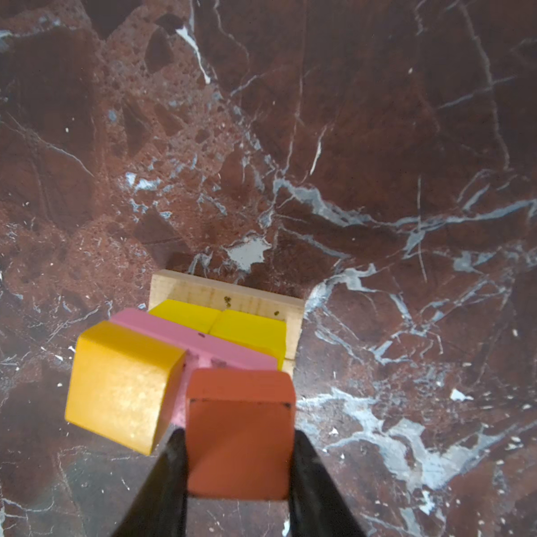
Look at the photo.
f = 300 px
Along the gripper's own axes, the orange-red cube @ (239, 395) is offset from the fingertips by 0 in right, 1 in up and 0 in back.
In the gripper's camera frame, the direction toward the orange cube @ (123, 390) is up.
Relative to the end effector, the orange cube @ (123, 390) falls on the left.
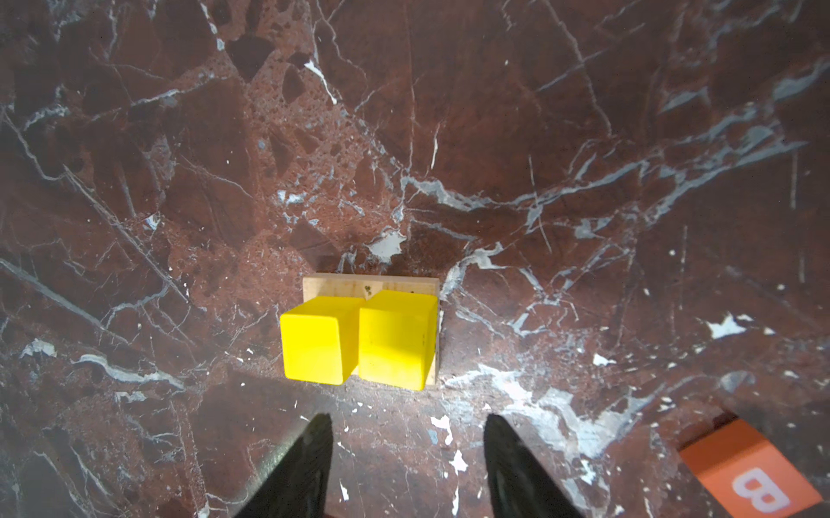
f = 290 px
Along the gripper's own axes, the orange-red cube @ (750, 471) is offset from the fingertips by 6 in right, 1 in down and 0 in forward.
